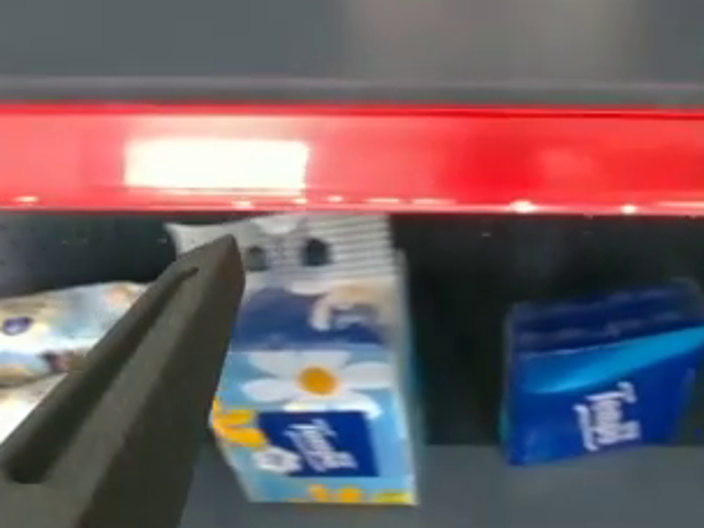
Operator: Could you tell me how far apart the point at [140, 40] and the red strip at pixel [473, 151] really are? Round it.
Robot: 14 cm.
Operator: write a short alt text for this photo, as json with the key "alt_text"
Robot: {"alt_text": "a blurry close-up of small printed packs under a glossy red bar, with a dark gripper finger at the left"}
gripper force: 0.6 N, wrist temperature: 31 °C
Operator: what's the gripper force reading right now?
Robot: the gripper force is 0.6 N.
Operator: Estimate the real-world distance between the point at [554, 135] and the point at [84, 179]. Round it.
Robot: 18 cm.
Operator: Would you say the point at [140, 40] is behind the red strip at pixel [473, 151], depth-wise, from the camera's view? (Y/N)
Robot: Y.
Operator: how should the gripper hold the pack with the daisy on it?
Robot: gently, by its sides
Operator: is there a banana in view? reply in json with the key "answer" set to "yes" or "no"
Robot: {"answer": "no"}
